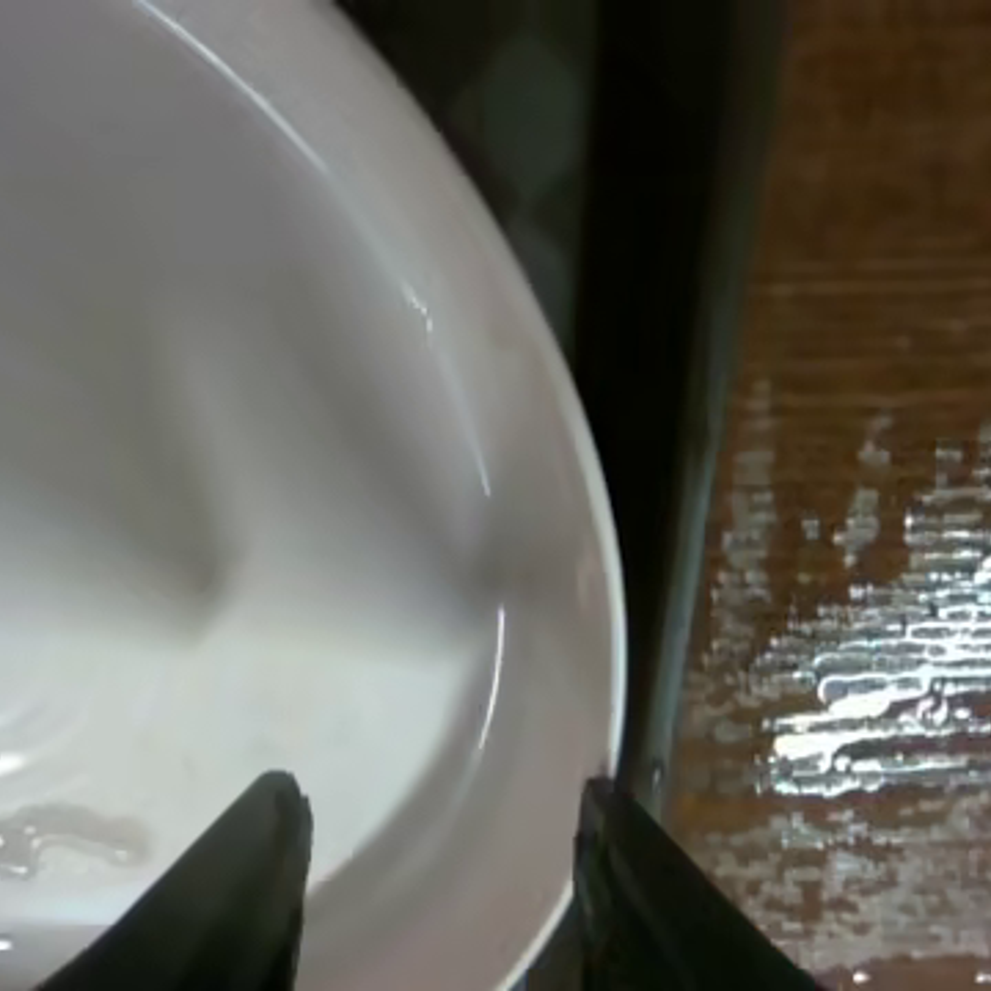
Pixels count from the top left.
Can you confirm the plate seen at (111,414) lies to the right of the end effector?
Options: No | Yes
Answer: No
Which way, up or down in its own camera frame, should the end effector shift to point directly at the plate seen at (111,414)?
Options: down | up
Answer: up
